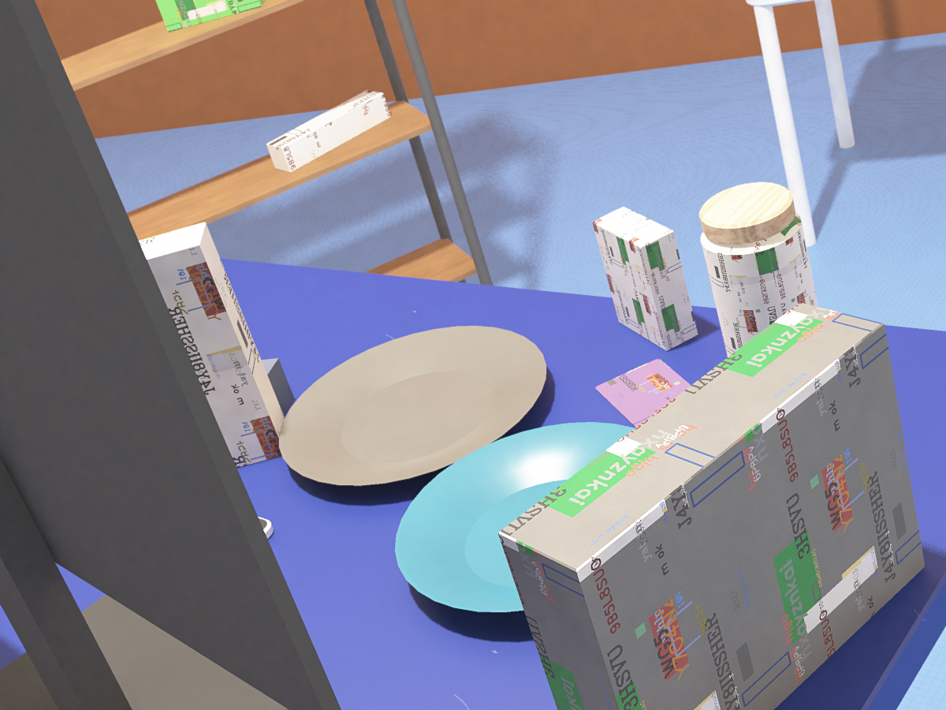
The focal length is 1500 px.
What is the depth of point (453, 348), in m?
1.189
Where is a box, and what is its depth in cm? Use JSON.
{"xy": [728, 530], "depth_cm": 72.2}
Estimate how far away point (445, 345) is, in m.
1.195
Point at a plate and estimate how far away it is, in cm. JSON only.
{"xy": [412, 405], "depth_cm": 114.5}
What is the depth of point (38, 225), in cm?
58.8
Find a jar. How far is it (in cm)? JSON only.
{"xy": [754, 259], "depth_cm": 96.5}
